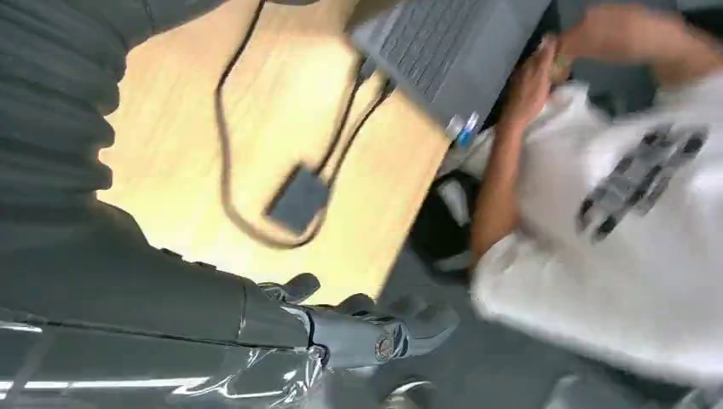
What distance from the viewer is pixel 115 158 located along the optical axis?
323 millimetres
